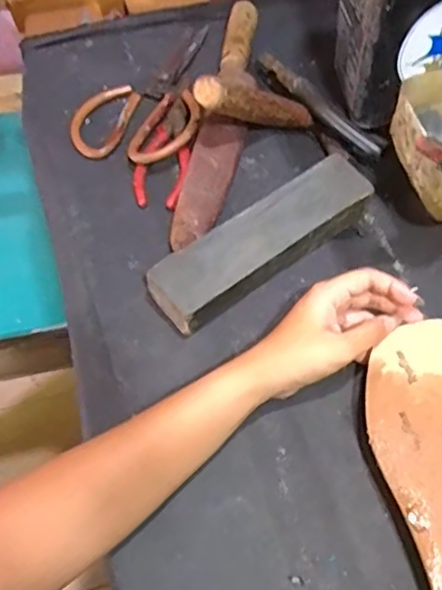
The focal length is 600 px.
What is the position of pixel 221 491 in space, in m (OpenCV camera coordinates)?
(0.002, 0.131, 0.407)

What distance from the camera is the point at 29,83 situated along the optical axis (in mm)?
605

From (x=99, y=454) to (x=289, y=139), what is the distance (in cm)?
35.1

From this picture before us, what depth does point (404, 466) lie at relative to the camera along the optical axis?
1.246 ft

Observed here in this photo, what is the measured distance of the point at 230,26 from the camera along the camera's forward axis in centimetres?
60.2

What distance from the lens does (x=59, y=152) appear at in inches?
21.48

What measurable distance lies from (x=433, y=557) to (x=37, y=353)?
0.885 m

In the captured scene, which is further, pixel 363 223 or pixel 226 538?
pixel 363 223

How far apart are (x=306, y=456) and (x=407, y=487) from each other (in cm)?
7.6

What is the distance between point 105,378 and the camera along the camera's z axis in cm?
44.3

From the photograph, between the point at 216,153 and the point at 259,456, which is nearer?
the point at 259,456

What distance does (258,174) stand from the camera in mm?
554

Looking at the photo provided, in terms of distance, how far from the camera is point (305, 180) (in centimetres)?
49.8

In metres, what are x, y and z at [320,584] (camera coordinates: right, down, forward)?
(0.064, 0.183, 0.379)

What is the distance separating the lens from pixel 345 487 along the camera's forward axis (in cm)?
40.9

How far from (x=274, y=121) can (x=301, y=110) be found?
0.038 metres

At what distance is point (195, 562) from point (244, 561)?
3.1cm

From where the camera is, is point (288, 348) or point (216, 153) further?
point (216, 153)

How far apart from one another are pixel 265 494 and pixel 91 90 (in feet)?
1.334

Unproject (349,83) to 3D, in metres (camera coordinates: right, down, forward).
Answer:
(0.121, -0.198, 0.552)

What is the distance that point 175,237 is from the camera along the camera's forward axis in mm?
487
